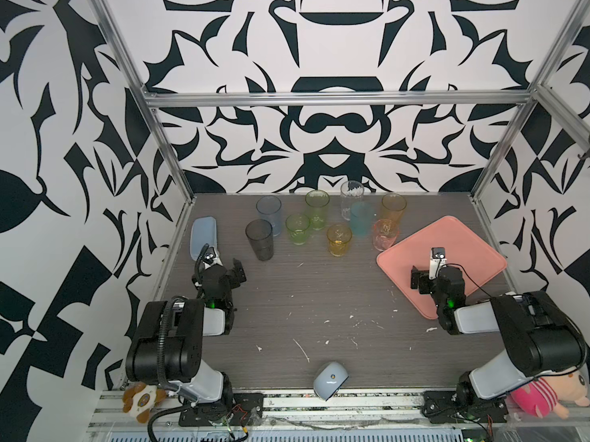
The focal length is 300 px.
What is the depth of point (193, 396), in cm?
58.0
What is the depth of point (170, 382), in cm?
49.0
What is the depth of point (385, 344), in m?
0.862
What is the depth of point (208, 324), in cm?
61.8
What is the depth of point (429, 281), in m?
0.875
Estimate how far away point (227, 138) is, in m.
1.086
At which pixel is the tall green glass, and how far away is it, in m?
(317, 201), 1.039 m
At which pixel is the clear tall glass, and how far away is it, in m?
(352, 193), 1.136 m
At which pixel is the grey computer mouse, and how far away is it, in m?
(331, 376), 0.713 m
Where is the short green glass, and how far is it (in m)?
(298, 230), 1.115 m
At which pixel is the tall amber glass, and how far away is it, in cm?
(393, 205), 102.3 cm
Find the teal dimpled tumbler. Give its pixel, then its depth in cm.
(362, 216), 104.7 cm
